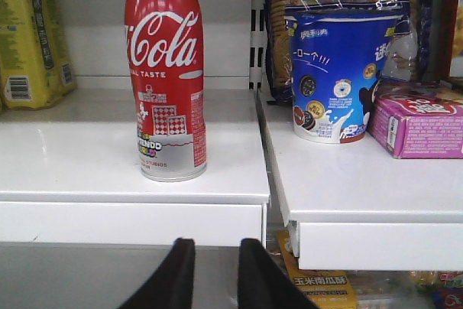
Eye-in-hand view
### How far do the fingertips need to slide left or right to match up with the pink box at (416, 121)? Answer in millimetres.
154 millimeters to the right

### How far do the fingertips need to slide left or right to match up with the coke at (163, 30)? Answer in millimetres.
33 millimeters to the left

### What's the forward offset of the pink box at (416, 121) from the fingertips along the tool axis? Answer in millimetres.
185 millimeters

### In the direction the gripper is pointing, how far off is the coke at (163, 30)? Answer in millimetres.
152 millimeters

